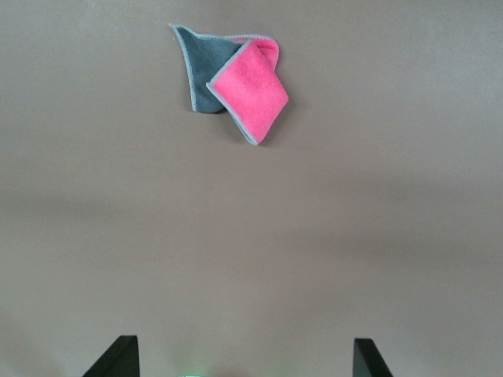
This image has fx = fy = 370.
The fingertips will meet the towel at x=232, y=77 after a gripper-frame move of 4.2 centimeters left, 20.1 centimeters up and 35.4 centimeters forward.
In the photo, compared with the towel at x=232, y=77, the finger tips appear lower.
